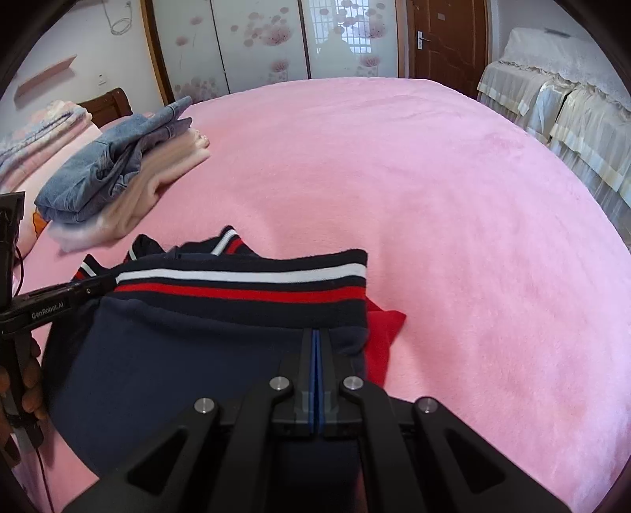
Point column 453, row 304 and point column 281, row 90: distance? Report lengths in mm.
~1024 millimetres.
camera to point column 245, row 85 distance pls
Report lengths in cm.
~150.8 centimetres.
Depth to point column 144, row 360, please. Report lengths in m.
~0.119 metres.
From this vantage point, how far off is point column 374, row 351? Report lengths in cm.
~11.9 centimetres.
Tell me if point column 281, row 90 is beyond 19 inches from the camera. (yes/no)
Yes.
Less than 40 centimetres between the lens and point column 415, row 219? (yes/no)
Yes.
